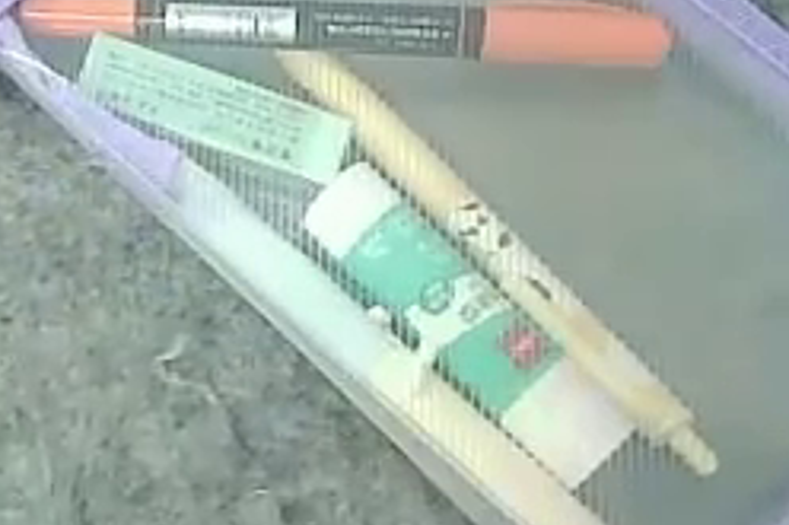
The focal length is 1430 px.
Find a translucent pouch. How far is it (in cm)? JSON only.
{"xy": [682, 316], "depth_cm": 31.4}
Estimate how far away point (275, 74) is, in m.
0.327
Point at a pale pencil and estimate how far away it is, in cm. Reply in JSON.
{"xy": [408, 160], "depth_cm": 32.2}
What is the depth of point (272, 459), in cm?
30.7
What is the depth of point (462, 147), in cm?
32.3
